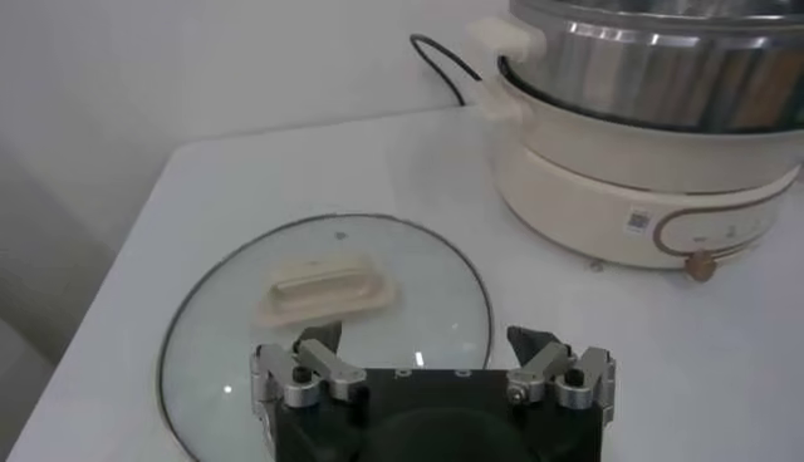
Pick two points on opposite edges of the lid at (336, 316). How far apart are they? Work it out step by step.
Actual span ~ 28.0 cm
Endpoints: (158, 394), (467, 260)
Apparent span = sqrt((467 - 158)**2 + (394 - 260)**2) = 337 px
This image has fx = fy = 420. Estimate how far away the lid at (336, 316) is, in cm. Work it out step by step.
Depth = focal length * actual span / apparent span = 420 * 28.0 / 337 = 34.9 cm
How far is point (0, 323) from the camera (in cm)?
59.7
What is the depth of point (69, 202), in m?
0.639
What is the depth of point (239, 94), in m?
0.597
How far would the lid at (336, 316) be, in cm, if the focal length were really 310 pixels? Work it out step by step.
Depth = focal length * actual span / apparent span = 310 * 28.0 / 337 = 25.8 cm
